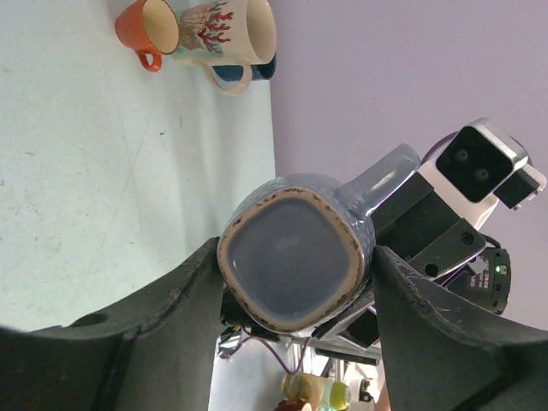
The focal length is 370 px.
### Suppose the picture is spun 180°: on which side of the handle @ column 368, row 190 does the tan cup @ column 227, row 27 land, left or right?
right

### Of the tan cup @ column 227, row 27 and the handle @ column 368, row 190, is the tan cup @ column 227, row 27 the one that isn't nearer the camera?
yes

### If objects are stored in an array ordered by image column, with index 0 at the left, which gets the last index: the handle @ column 368, row 190 or the tan cup @ column 227, row 27?
the handle

### Pulled directly away from the camera, would the tan cup @ column 227, row 27 lead the way ahead of the handle @ column 368, row 190?
yes

